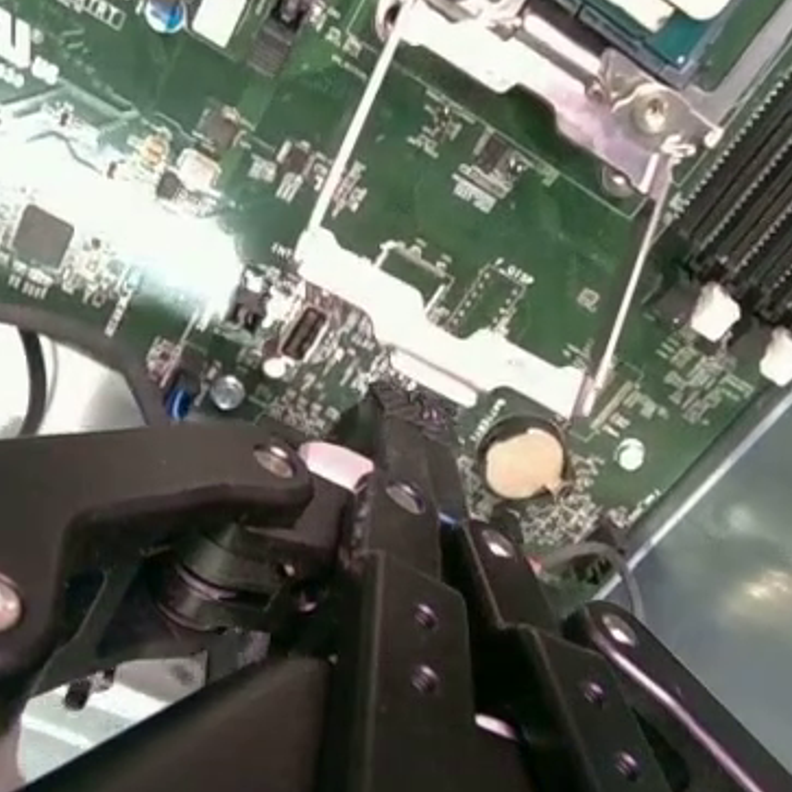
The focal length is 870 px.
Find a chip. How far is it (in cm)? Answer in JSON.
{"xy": [42, 238], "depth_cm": 18.8}
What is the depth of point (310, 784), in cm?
7.3
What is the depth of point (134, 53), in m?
0.168
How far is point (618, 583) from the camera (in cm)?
22.9
